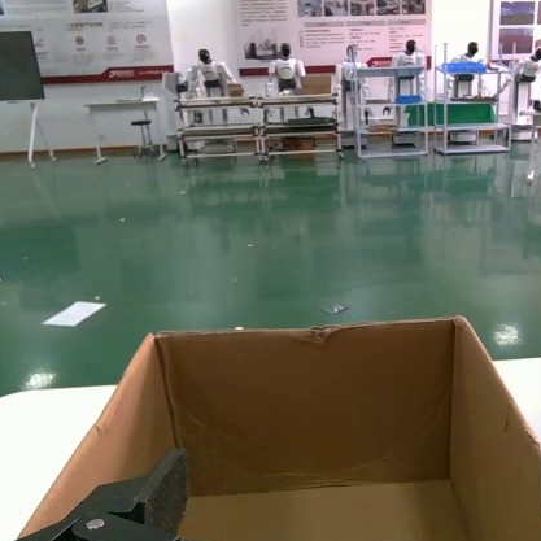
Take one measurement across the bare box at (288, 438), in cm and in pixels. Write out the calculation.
Real span ≈ 24.5 cm
Opposite edges: (83, 441), (538, 436)
Span in the image = √((538 - 83)² + (441 - 436)²) = 455 px
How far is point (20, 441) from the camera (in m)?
0.503
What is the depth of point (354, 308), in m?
2.561
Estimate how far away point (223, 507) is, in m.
0.419
